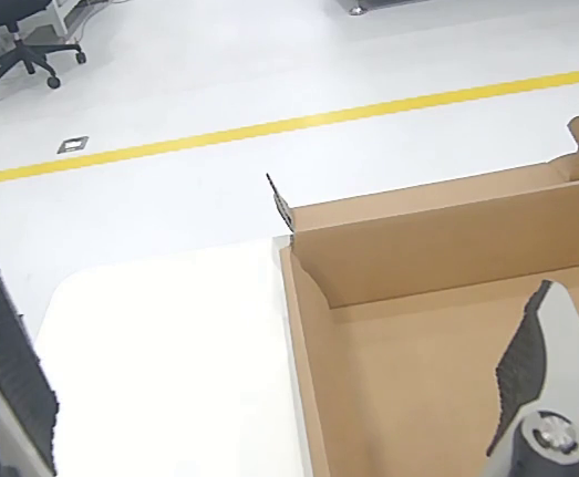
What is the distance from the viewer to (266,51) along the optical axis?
9.002ft

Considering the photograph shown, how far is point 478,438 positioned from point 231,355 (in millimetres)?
181

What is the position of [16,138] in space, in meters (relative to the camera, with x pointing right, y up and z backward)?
(-1.304, 0.477, -2.446)

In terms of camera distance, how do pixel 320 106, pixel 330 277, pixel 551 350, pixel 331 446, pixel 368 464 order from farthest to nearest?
pixel 320 106, pixel 330 277, pixel 368 464, pixel 331 446, pixel 551 350

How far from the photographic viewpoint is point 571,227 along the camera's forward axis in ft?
1.312

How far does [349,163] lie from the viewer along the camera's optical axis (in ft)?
6.264

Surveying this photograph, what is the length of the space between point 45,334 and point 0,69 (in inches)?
121.20

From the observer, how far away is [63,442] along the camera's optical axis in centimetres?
35.3

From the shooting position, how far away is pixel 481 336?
372mm

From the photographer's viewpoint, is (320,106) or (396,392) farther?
(320,106)

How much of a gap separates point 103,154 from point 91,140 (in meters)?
0.177

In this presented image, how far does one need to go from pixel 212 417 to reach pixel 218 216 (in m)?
1.443

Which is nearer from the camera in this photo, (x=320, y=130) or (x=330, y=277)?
(x=330, y=277)

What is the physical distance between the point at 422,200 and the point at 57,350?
0.319 meters

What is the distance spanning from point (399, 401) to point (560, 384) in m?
0.260

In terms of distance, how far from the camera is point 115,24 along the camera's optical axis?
344.4 cm

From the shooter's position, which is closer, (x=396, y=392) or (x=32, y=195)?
(x=396, y=392)

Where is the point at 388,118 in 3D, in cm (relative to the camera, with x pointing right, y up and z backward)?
(38.2, 46.3, -209.5)

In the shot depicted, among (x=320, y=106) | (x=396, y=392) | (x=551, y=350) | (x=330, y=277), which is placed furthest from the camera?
(x=320, y=106)

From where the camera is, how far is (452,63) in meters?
2.374

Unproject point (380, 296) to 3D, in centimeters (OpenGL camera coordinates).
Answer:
(6.9, -4.4, -41.0)

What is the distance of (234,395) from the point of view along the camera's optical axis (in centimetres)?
37.2

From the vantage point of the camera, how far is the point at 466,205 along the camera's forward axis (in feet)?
1.283
